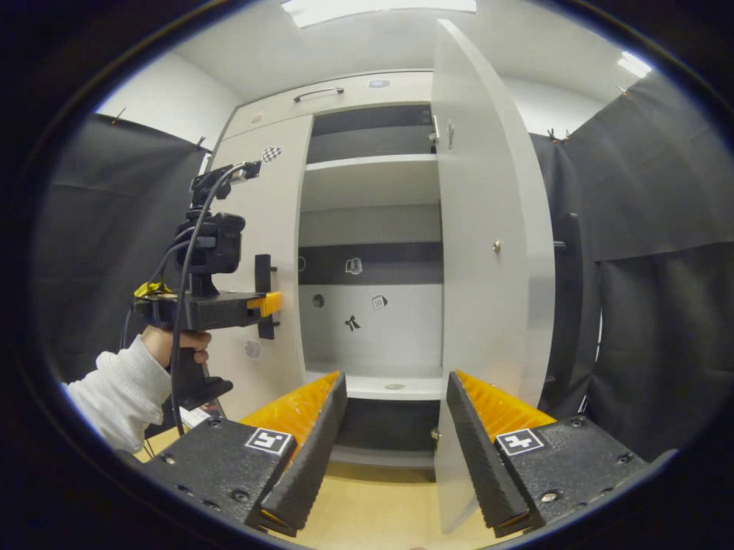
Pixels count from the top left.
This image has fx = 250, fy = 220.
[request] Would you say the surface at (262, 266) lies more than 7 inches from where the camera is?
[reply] Yes.
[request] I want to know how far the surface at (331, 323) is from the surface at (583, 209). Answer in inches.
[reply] About 44.0 inches apart.
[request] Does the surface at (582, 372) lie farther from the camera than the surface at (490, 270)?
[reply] Yes.
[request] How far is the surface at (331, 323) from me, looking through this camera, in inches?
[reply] About 27.0 inches.
